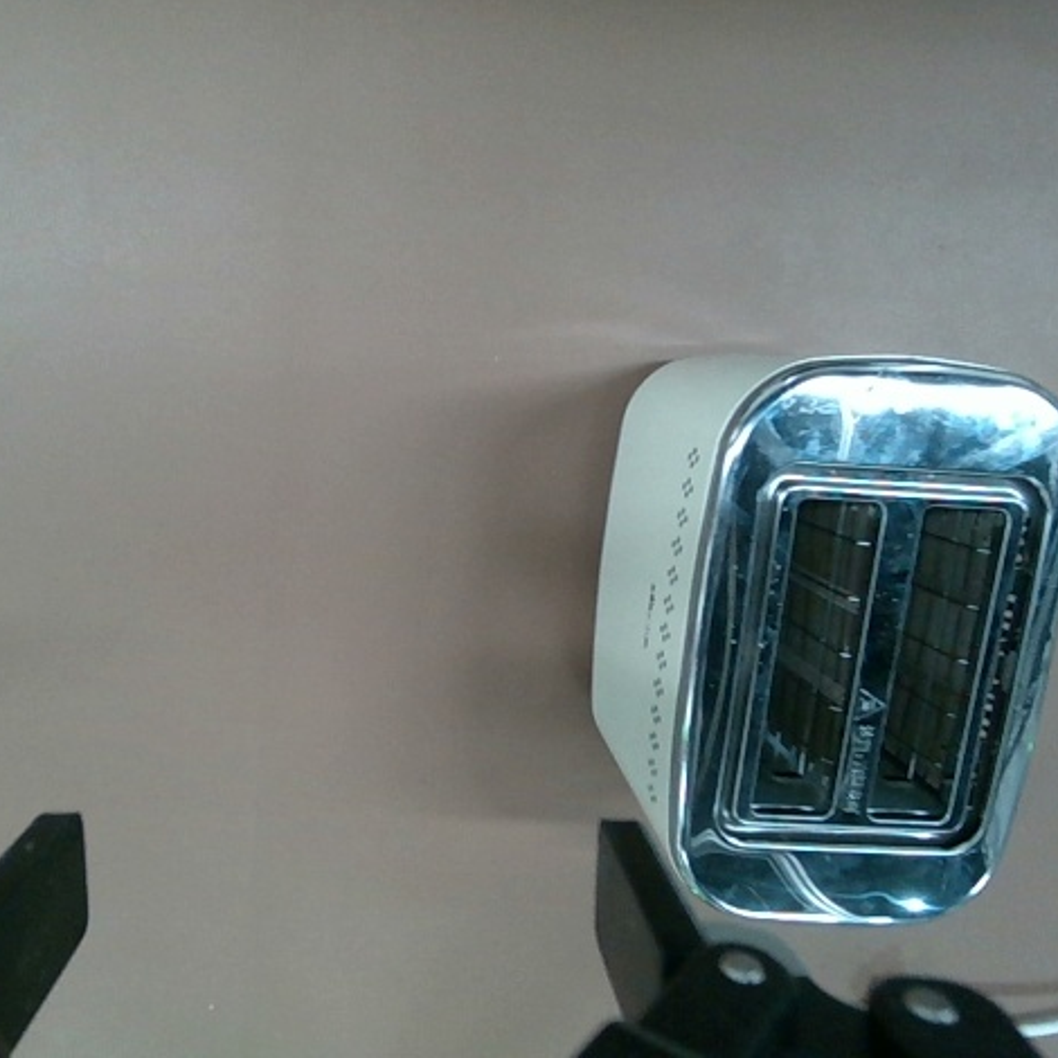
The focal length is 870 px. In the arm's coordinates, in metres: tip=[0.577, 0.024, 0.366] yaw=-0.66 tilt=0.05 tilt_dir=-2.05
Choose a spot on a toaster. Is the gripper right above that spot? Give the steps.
Toaster: pixel (852, 631)
Where the gripper would land: (377, 520)
Error right in the image ≈ 0.202 m
Error up in the image ≈ -0.022 m
Image right, in the arm's axes = (cos(yaw), sin(yaw)) = (cos(-0.66), sin(-0.66)) = (0.790, -0.613)
Image up, in the arm's axes = (-sin(yaw), cos(yaw)) = (0.613, 0.790)
Move = error right × image right + error up × image up = 0.202 × (0.790, -0.613) + (-0.022) × (0.613, 0.790) = (0.146, -0.141) m
Target = tip + move = (0.577, 0.024) + (0.146, -0.141) = (0.723, -0.117) m
Distance to move = √(0.146² + (-0.141)²) = 0.203 m
Lined up (within 0.02 m)? 0.203 ≥ 0.02, so no
